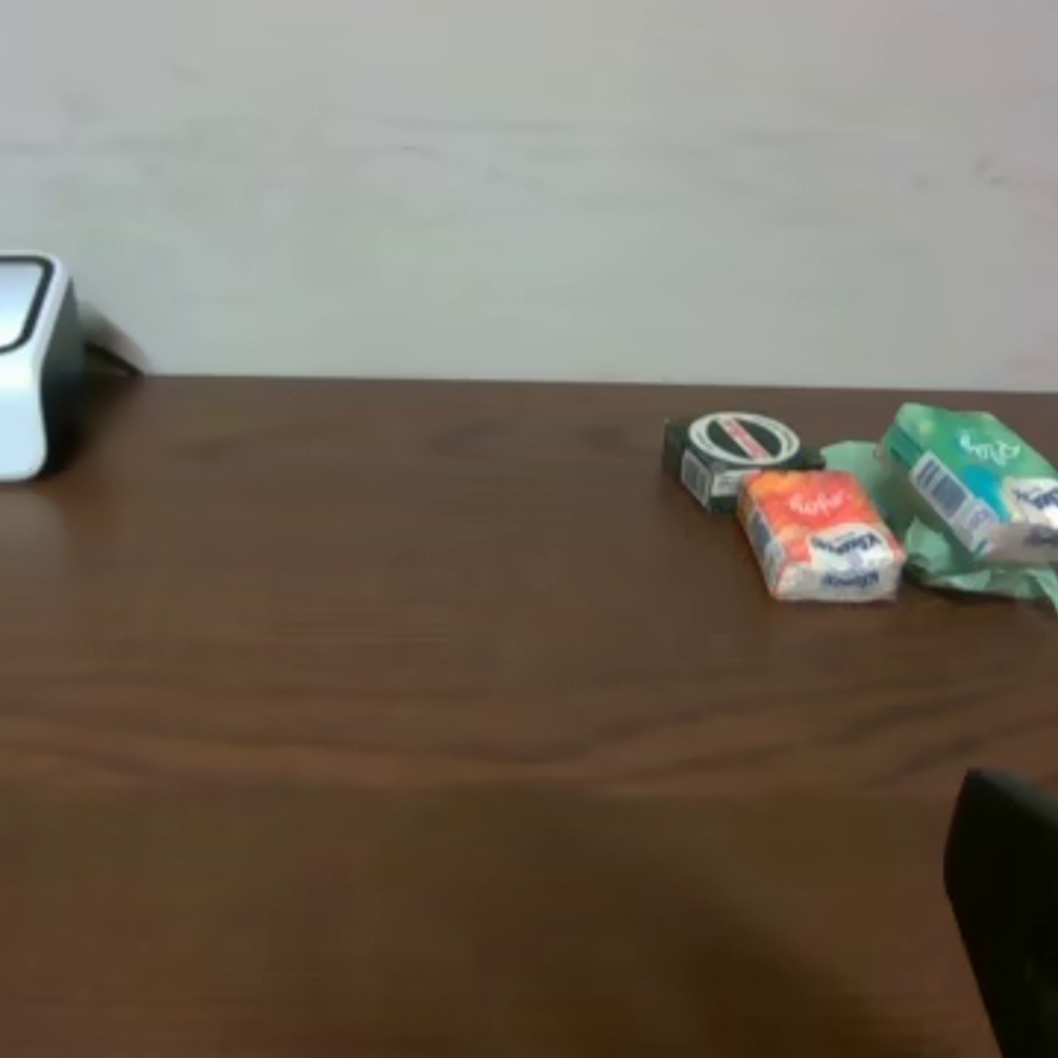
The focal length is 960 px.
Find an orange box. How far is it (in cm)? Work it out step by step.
Position in the image: (824, 545)
Opposite edges: (747, 536), (891, 536)
Apparent span = 891 - 747 = 144 px
Real span ≈ 6.0 cm
Depth = focal length × real span / apparent span = 960 × 6.0 / 144 = 40.0 cm
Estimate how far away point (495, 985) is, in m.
0.262
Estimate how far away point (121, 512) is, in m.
0.476
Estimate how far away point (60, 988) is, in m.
0.259
